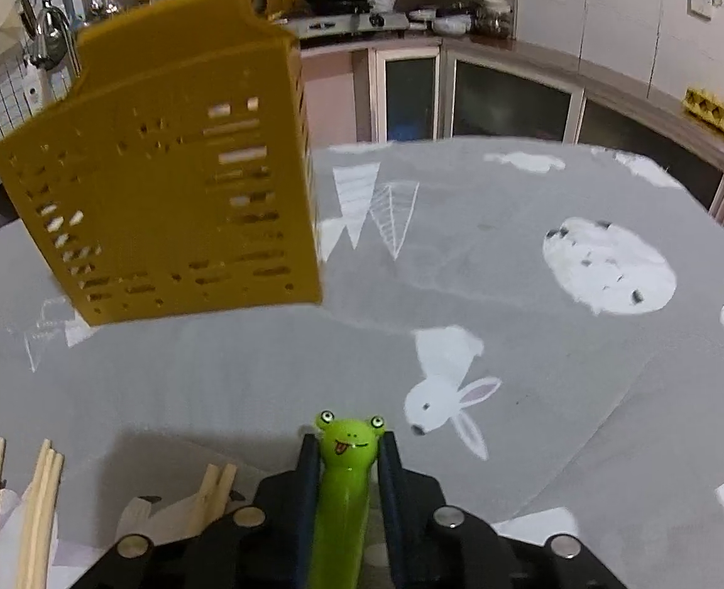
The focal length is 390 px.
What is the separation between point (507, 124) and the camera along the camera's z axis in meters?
1.20

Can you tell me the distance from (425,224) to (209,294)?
13.8 cm

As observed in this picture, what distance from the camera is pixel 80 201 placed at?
0.14 m

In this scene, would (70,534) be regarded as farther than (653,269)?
No

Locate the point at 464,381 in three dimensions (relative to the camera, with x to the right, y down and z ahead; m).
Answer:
(0.045, 0.037, 0.163)

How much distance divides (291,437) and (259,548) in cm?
8.4

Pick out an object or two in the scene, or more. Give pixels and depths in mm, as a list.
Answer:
- kitchen counter [471, 43]: 1095 mm
- yellow slotted utensil holder [170, 194]: 151 mm
- green frog-headed utensil handle [340, 528]: 99 mm
- round table [565, 339]: 177 mm

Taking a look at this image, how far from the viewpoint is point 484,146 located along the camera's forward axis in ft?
1.09

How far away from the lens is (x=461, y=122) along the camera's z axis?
1.35 m

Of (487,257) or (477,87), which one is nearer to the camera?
(487,257)

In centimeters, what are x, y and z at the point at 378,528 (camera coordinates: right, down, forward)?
(0.7, 8.2, 11.9)

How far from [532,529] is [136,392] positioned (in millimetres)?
186

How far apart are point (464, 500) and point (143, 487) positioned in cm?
13.0

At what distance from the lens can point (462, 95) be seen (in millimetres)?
1265

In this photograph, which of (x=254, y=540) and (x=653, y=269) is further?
(x=653, y=269)

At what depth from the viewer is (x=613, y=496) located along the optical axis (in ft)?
0.39

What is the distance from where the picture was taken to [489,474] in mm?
132

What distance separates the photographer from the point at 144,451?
13.9 centimetres
